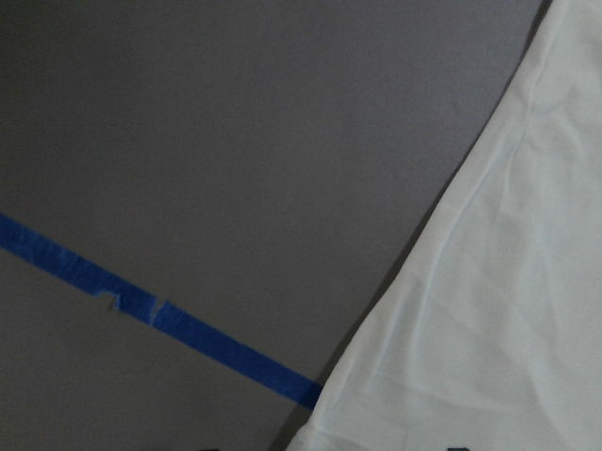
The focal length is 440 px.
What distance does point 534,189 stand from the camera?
18.9cm

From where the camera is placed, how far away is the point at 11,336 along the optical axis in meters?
0.148

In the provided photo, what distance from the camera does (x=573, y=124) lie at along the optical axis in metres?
0.191

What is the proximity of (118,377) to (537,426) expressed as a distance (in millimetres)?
176

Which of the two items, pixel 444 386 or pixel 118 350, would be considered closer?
pixel 118 350

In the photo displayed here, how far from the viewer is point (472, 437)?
185 millimetres

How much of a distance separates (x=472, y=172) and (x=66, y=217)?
0.157 metres

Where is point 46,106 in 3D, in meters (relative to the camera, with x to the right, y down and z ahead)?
(-0.087, -0.041, 0.149)

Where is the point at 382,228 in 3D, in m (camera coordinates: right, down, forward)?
(0.032, 0.000, 0.175)

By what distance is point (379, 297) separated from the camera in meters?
0.176

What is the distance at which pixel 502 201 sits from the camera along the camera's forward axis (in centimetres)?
18.6

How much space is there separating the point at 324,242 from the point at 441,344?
0.066 meters

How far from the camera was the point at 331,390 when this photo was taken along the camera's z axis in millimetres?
172

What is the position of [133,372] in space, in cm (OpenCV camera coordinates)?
(-6.0, 5.2, 15.7)

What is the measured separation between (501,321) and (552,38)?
0.402ft

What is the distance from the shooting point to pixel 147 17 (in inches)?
6.07

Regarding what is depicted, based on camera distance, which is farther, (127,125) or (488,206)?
(488,206)

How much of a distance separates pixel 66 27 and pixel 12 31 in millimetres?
17

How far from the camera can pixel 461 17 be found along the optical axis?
0.588 feet

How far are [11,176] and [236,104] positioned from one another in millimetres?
80
